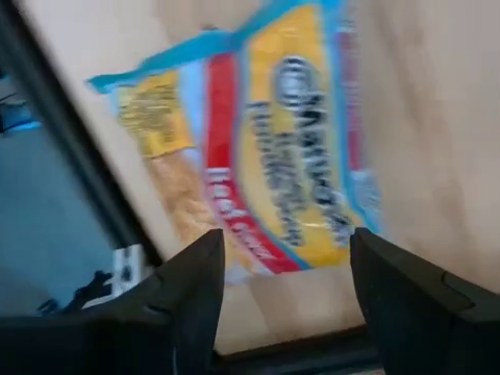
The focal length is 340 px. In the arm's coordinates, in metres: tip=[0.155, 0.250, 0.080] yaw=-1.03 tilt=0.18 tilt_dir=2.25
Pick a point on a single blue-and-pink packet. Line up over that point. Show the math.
Single blue-and-pink packet: pixel (280, 171)
Spot straight below the gripper: (305, 186)
Offset right in the image: about -0.011 m
Offset up in the image: about 0.008 m
Image right, in the arm's axes = (cos(yaw), sin(yaw)) = (cos(-1.03), sin(-1.03)) = (0.515, -0.857)
Image up, in the arm's axes = (-sin(yaw), cos(yaw)) = (0.857, 0.515)
Move = offset right * image right + offset up * image up = -0.011 * (0.515, -0.857) + 0.008 * (0.857, 0.515) = (0.001, 0.014) m
Goal = tip + move = (0.155, 0.250) + (0.001, 0.014) = (0.156, 0.264) m
Distance to move = sqrt(0.001^2 + 0.014^2) = 0.014 m
Lined up to begin with (within 0.02 m)? 0.014 < 0.02, so yes
